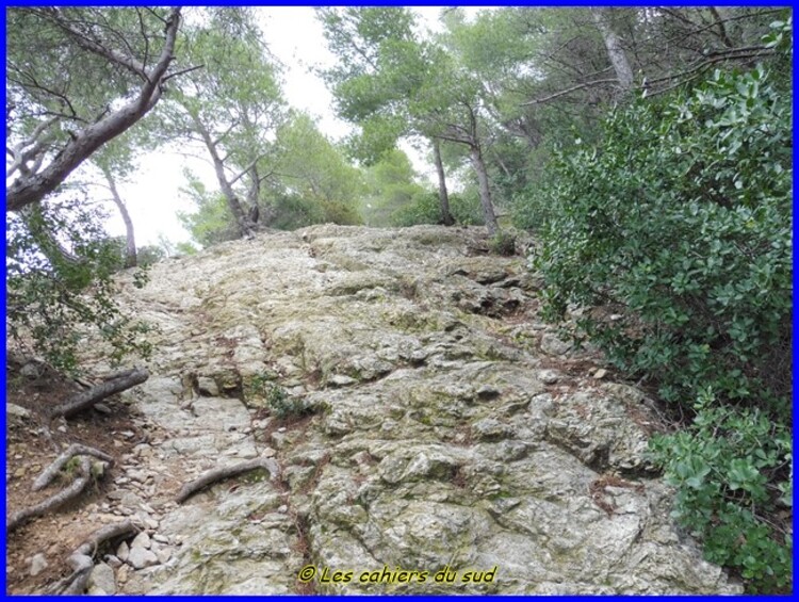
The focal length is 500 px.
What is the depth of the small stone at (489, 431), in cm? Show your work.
Edge pixels: (471, 430), (511, 428)
Physical span ≈ 36.0 cm
Apparent span = √((511 − 471)² + (430 − 428)²) = 40 px
Depth = focal length × physical span / apparent span = 500 × 36.0 / 40 = 450.0 cm
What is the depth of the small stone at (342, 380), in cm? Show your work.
Edge pixels: (327, 380), (357, 380)
Physical span ≈ 34.2 cm
Apparent span = 357 − 327 = 30 px
Depth = focal length × physical span / apparent span = 500 × 34.2 / 30 = 570.0 cm
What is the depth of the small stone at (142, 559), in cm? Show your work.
Edge pixels: (127, 560), (158, 560)
Physical span ≈ 21.0 cm
Apparent span = 158 − 127 = 31 px
Depth = focal length × physical span / apparent span = 500 × 21.0 / 31 = 338.7 cm
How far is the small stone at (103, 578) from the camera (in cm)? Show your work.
Edge pixels: (101, 562), (101, 595)
Physical span ≈ 20.1 cm
Apparent span = 595 − 562 = 33 px
Depth = focal length × physical span / apparent span = 500 × 20.1 / 33 = 304.5 cm
